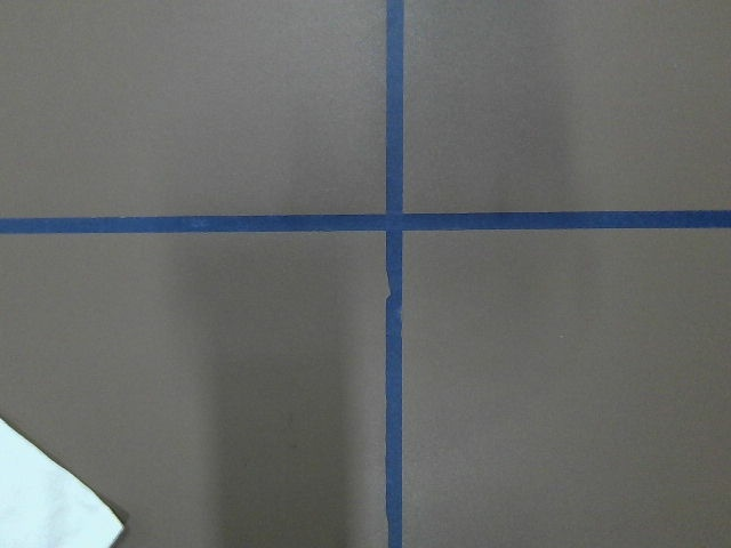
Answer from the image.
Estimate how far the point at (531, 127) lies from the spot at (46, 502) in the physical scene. 15.1 in
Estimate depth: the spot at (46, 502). 13.4 in
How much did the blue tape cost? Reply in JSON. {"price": null, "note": "can't tell from the photo"}
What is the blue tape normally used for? Marking or masking surfaces
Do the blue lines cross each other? Yes, they cross.
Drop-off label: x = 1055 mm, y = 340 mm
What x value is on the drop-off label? The drop-off label gives x as 1055 mm.
